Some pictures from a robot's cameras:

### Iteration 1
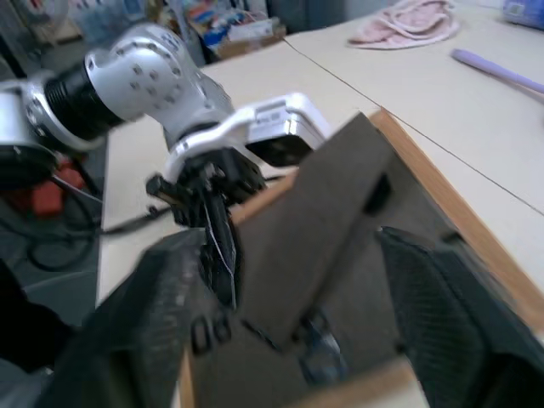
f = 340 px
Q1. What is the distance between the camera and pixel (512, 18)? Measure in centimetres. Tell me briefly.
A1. I'd say 58.4 cm.

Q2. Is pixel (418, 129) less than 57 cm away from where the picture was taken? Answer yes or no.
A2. Yes.

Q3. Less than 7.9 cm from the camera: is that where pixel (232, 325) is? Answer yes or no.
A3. No.

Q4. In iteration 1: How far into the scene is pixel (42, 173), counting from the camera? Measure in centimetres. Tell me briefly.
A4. 27.7 cm from the camera.

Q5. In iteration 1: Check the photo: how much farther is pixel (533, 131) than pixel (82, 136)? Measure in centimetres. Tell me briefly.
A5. I'd say 9.1 cm.


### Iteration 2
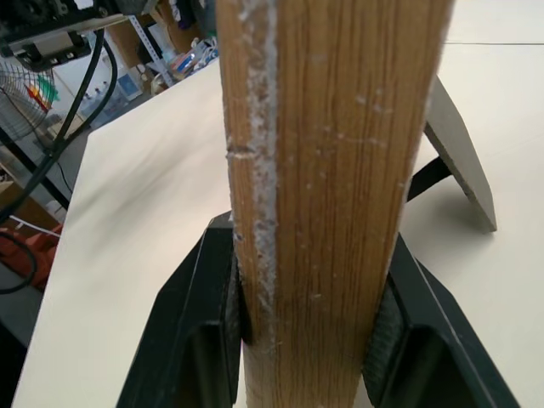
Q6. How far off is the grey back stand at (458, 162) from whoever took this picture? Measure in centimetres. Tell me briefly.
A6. 11.2 cm from the camera.

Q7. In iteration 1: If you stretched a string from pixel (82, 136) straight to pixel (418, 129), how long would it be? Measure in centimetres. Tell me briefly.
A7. I get 36.5 cm.

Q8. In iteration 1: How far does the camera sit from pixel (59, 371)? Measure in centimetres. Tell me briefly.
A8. Estimated at 5.6 cm.

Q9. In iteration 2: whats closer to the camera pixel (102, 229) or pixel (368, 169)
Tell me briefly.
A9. Pixel (368, 169) is in front.

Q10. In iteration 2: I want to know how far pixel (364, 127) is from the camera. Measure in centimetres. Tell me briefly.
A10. Approximately 5.2 cm.

